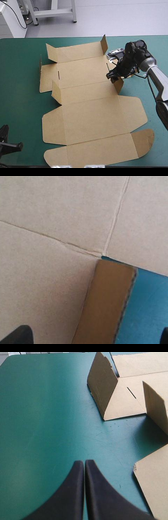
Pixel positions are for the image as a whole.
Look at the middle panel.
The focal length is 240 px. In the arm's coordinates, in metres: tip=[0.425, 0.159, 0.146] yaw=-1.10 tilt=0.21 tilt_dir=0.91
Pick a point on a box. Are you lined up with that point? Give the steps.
Box: at (12, 272)
Going straight down, the gripper lands at: (102, 310)
Offset right in the image ≈ -0.068 m
Offset up in the image ≈ 0.027 m
Image right, in the arm's axes = (cos(yaw), sin(yaw)) = (cos(-1.10), sin(-1.10)) = (0.454, -0.891)
Image up, in the arm's axes = (-sin(yaw), cos(yaw)) = (0.891, 0.454)
Move = offset right · image right + offset up · image up = -0.068 · (0.454, -0.891) + 0.027 · (0.891, 0.454) = (-0.007, 0.073) m
Target = tip + move = (0.425, 0.159) + (-0.007, 0.073) = (0.418, 0.232) m
Distance to move = √((-0.007)² + 0.073²) = 0.073 m
Lined up (within 0.02 m)? 0.073 ≥ 0.02, so no
